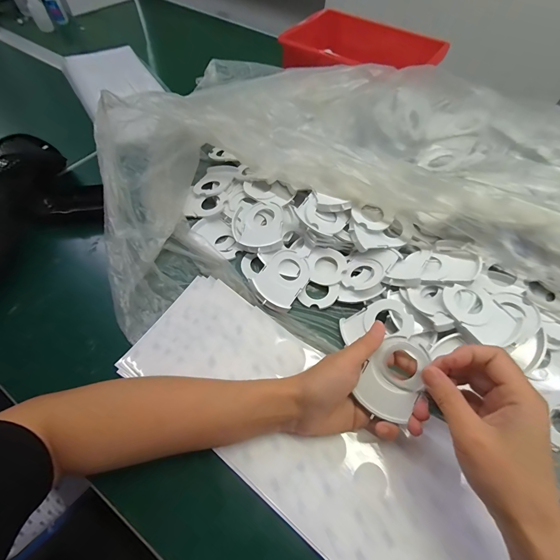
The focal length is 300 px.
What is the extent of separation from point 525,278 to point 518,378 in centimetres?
17.5

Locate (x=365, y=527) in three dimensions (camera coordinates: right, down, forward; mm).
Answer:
(74, 214, 260)

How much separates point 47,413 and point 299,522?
232 mm

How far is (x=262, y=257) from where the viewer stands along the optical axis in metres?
0.40

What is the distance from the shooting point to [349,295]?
1.237 ft

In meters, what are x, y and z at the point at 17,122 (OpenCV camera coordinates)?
(-0.864, -0.518, 0.992)

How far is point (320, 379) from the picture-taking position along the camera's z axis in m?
0.27

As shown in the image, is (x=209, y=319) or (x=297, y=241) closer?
(x=209, y=319)

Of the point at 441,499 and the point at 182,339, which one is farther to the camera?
the point at 182,339

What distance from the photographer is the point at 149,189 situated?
1.392ft

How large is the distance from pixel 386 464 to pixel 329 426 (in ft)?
0.21

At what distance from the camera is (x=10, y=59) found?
778mm

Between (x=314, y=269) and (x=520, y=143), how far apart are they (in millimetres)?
310

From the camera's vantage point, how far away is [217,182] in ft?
1.55

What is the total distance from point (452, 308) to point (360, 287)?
0.330ft

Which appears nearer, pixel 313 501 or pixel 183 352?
pixel 313 501

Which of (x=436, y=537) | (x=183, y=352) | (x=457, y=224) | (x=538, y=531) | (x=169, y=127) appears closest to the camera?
(x=538, y=531)

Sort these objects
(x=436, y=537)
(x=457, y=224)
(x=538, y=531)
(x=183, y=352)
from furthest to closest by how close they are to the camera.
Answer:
(x=457, y=224), (x=183, y=352), (x=436, y=537), (x=538, y=531)

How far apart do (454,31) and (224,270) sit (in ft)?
3.68

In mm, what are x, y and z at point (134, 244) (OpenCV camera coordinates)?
(-180, -45, 374)

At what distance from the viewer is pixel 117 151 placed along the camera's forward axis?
39.7cm

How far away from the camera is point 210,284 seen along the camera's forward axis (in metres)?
0.38

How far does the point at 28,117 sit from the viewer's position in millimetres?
1002
